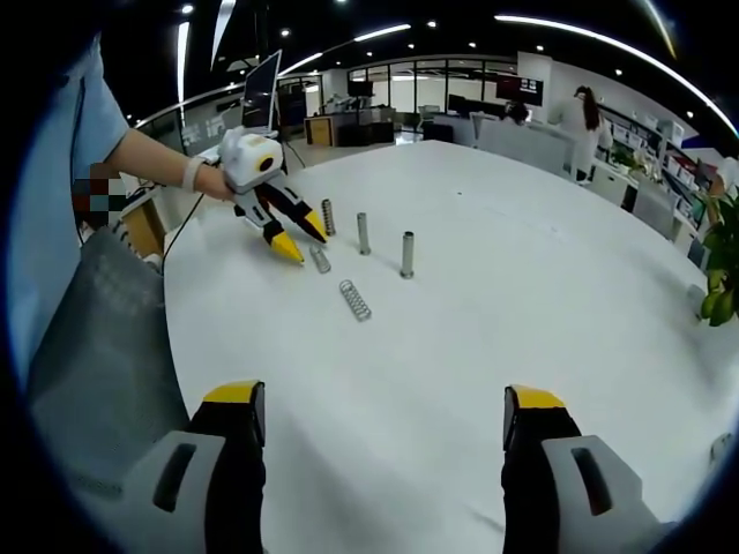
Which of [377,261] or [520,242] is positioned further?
[520,242]

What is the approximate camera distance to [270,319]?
0.250 meters

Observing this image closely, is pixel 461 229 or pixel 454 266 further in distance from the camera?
pixel 461 229

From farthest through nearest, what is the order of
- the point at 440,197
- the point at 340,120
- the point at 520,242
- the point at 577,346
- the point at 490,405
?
the point at 340,120
the point at 440,197
the point at 520,242
the point at 577,346
the point at 490,405

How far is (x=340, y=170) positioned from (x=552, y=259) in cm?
59.6

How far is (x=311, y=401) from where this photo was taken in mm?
182

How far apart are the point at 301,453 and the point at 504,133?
131.3cm

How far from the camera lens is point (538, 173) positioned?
0.704m

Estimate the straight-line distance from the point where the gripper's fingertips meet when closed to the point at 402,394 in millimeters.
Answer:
69

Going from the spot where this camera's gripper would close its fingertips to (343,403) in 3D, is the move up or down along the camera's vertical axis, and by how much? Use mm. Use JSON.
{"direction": "down", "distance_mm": 37}

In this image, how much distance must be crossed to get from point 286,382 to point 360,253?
0.198 meters

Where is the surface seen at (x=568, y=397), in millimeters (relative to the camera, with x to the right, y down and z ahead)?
(178, 109, 160)

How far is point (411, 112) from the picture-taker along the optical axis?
4.790 m

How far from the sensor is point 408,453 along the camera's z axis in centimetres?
14.8

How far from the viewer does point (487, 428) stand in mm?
155

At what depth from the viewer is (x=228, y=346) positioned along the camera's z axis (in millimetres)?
221

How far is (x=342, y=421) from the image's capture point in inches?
6.65

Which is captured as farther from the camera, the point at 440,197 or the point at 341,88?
the point at 341,88

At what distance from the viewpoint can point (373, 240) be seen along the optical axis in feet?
1.173

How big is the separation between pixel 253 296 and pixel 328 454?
209 mm

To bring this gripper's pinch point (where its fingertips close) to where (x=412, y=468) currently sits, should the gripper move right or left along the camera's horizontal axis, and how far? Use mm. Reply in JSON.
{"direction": "right", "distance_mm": 20}

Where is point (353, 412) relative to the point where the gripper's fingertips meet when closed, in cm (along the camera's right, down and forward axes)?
(-2.4, 4.2, 5.0)

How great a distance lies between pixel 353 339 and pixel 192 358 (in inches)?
7.45

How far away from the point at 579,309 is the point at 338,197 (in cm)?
47.7

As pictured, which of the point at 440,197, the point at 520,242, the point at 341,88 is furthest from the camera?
the point at 341,88

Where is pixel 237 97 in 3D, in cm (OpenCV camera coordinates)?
(-348.8, -454.6, 395.1)

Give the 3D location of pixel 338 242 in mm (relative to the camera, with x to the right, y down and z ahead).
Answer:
(-60, -58, 357)
